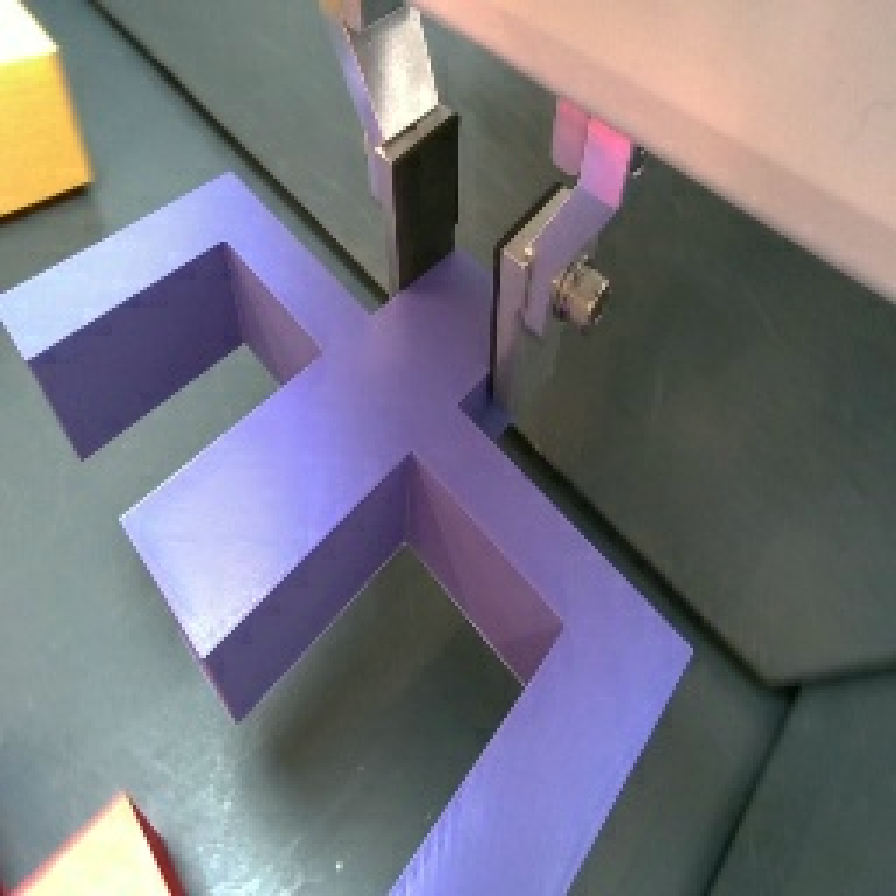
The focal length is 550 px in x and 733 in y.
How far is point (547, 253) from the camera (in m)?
0.111
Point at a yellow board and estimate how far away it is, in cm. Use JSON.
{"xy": [43, 152], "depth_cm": 26.6}
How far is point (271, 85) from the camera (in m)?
0.306
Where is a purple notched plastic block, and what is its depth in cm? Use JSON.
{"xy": [372, 442], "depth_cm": 12.4}
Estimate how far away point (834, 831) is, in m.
0.149
